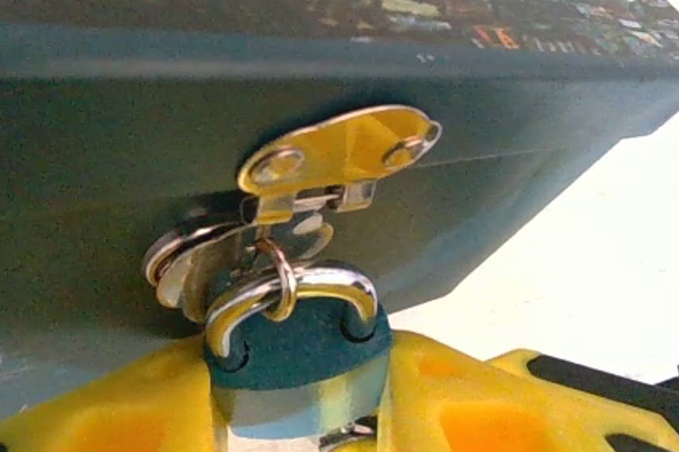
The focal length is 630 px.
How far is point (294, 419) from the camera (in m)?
0.080
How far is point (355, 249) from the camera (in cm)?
9.7
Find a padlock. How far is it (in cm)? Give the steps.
Pixel: (296, 372)
Edge pixels: (206, 343), (390, 343)
Size in the image = 390 - 206 = 184 px
True size ≈ 2.4 cm
Depth = focal length * true size / size in the image = 630 * 2.4 / 184 = 8.2 cm
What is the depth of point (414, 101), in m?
0.065
